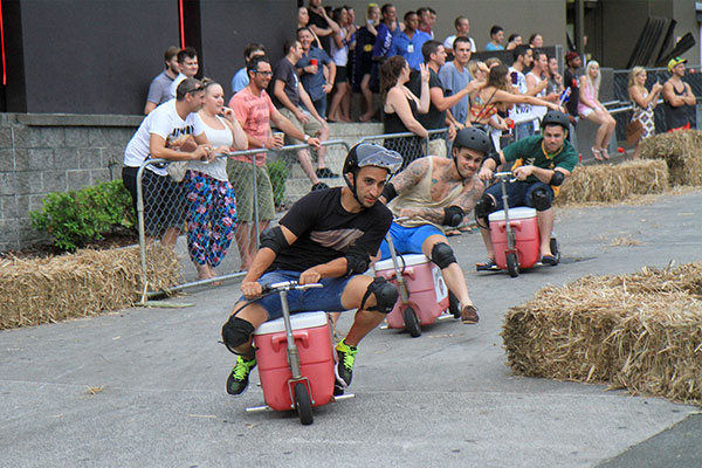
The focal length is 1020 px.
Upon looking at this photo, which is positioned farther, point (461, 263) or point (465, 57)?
point (465, 57)

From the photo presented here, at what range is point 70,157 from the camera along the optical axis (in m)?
11.4

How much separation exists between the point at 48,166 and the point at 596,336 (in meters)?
7.42

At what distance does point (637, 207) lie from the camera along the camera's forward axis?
1427 centimetres

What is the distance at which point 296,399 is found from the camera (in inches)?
202

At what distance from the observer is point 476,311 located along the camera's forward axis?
7449 mm

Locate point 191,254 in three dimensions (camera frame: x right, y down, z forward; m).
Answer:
(-1.47, 0.19, 9.41)

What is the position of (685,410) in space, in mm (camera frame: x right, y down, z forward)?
(1618, 853, 4961)

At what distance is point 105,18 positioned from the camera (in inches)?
480

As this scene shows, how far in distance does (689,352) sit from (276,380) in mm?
2059

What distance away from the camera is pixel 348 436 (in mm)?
4867

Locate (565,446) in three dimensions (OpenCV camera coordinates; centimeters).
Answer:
(95, 94, 454)

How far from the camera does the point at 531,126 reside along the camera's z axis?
14336 mm

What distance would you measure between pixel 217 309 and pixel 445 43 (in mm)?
10850

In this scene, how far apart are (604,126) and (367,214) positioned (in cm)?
1299

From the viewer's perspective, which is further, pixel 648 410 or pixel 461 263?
pixel 461 263

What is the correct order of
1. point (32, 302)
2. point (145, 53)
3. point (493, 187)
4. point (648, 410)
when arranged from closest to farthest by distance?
point (648, 410), point (32, 302), point (493, 187), point (145, 53)

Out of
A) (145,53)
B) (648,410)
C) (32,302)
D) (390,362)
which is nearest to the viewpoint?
(648,410)

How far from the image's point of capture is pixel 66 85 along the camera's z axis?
11672 millimetres

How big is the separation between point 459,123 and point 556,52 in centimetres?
436

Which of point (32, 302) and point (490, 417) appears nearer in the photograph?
point (490, 417)

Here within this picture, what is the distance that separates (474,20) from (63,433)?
18.5m

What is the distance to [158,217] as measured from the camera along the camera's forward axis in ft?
29.8
